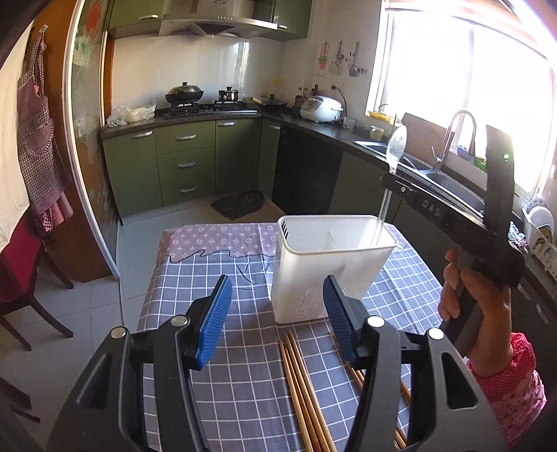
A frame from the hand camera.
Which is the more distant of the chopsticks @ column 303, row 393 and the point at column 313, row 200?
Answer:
The point at column 313, row 200.
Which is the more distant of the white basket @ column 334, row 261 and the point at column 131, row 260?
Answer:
The point at column 131, row 260.
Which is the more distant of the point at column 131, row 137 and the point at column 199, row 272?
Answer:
The point at column 131, row 137.
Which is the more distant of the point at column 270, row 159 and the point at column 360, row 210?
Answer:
The point at column 270, row 159.
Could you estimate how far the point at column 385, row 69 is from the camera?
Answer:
116.3cm.
